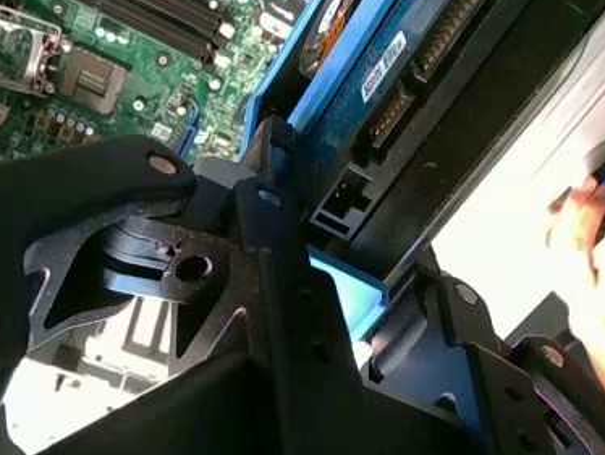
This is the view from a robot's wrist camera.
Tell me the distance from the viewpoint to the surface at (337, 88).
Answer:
The scene depth at the surface at (337, 88) is 14.2 cm.
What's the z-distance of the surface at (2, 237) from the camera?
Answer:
Measured from the camera, the surface at (2, 237) is 7.8 cm away.
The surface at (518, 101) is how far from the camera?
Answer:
Measured from the camera, the surface at (518, 101) is 11.6 cm away.
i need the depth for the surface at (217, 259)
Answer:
The surface at (217, 259) appears at a camera distance of 11.2 cm.
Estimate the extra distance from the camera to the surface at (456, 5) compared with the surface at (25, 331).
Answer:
The surface at (456, 5) is farther from the camera than the surface at (25, 331) by 4.5 cm.
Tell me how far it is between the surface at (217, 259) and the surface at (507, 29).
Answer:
The actual distance between the surface at (217, 259) and the surface at (507, 29) is close to 6.4 cm.
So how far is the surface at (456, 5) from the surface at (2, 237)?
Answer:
Straight-line distance, the surface at (456, 5) to the surface at (2, 237): 8.4 cm.
